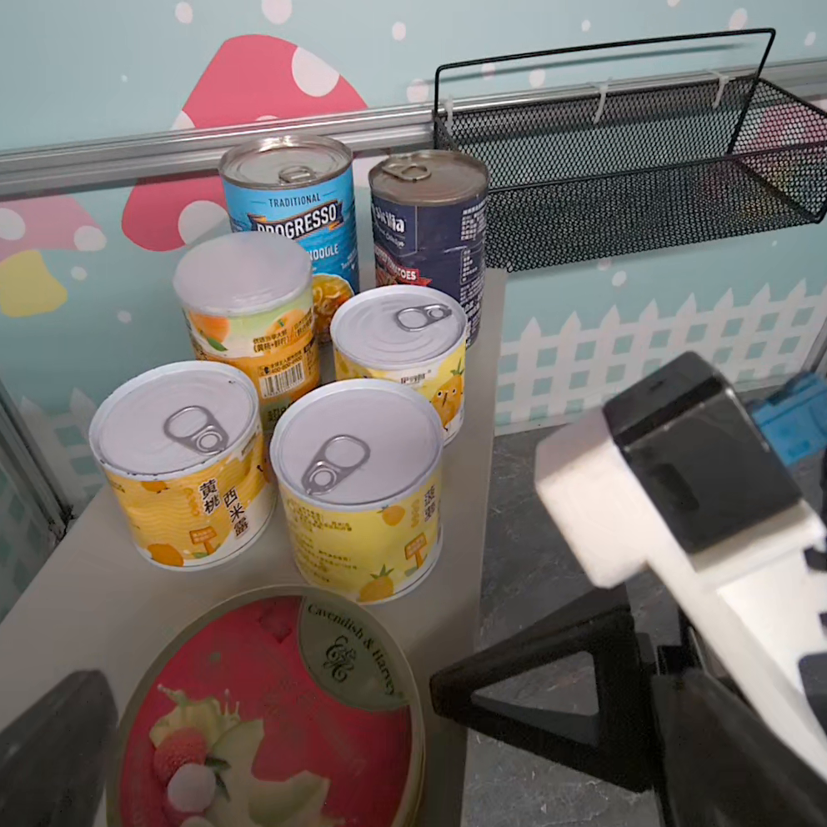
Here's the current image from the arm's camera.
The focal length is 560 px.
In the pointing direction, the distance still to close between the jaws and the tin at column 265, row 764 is 4.1 cm.
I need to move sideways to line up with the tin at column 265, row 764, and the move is 3.4 cm left.
